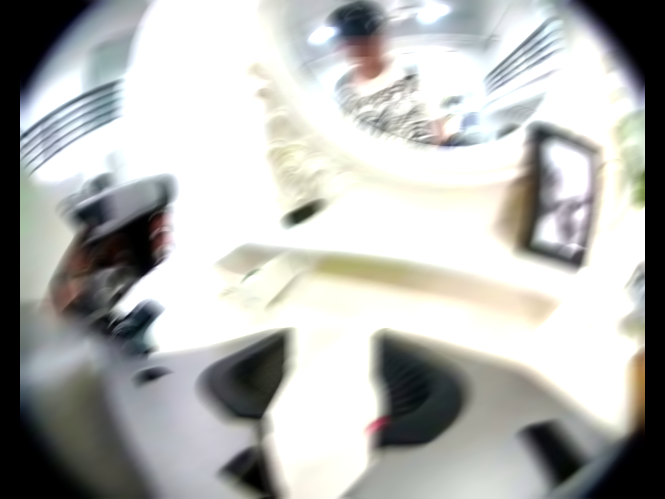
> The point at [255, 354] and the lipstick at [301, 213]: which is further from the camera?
The lipstick at [301, 213]
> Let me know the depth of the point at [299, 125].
22.5 centimetres
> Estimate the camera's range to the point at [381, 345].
7.9 centimetres
